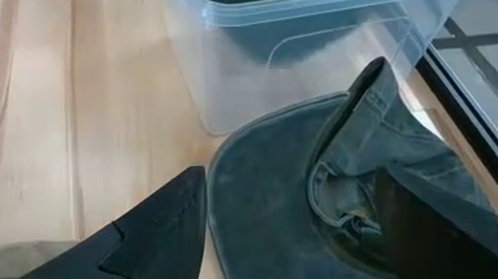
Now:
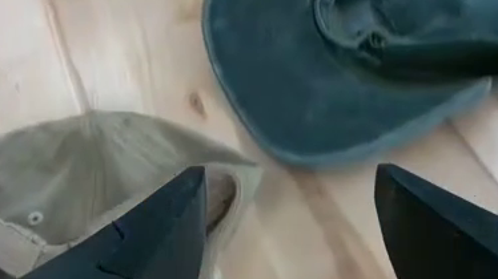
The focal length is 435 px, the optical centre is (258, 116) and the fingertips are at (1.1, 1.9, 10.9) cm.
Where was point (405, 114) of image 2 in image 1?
out of view
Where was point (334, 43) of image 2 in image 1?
[321, 218]
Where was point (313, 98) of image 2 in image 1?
[294, 268]
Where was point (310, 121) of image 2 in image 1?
out of view
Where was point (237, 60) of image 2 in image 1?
[232, 215]
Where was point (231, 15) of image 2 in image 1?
[235, 173]
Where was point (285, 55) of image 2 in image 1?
[275, 219]
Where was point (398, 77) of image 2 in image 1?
[373, 262]
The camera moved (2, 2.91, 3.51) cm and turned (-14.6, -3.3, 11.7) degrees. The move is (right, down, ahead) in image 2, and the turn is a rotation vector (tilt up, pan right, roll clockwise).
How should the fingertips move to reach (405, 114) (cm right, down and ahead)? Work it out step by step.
Match in image 1: out of view, so can't triangulate
Depth by eye: about 25.1 cm
Right of the camera = (x - centre x) * depth / focal length = (405 - 258) * 25.1 / 435 = 8.5 cm
Down from the camera = (y - centre y) * depth / focal length = (114 - 116) * 25.1 / 435 = -0.1 cm
Offset = (right, down, depth) - fingertips = (8.5, -0.1, 25.1) - (1.1, 1.9, 10.9) = (7.4, -2.0, 14.2) cm
Between the fingers? no
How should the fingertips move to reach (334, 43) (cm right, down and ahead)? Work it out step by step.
Match in image 1: (321, 218)
Lens distortion: small
Without the rotation = (321, 218) rotated by (14.6, 3.3, -11.7) degrees = (353, 89)
Shift in y = 89 - 43 = 46 px
Pixels from centre = 89 - 116 = -27 px
Depth = (focal length * move down - pixels from centre * move ahead) / shift = (435 * 2.91 - (-27) * 3.51) / 46 = (1265.85 - (-94.77)) / 46 = 1360.62 / 46 = 29.6 cm
Right of the camera = (x - centre x) * depth / focal length = (334 - 258) * 29.6 / 435 = 5.2 cm
Down from the camera = (y - centre y) * depth / focal length = (43 - 116) * 29.6 / 435 = -5.0 cm
Offset = (right, down, depth) - fingertips = (5.2, -5.0, 29.6) - (1.1, 1.9, 10.9) = (4.1, -6.9, 18.7) cm
Between the fingers? no
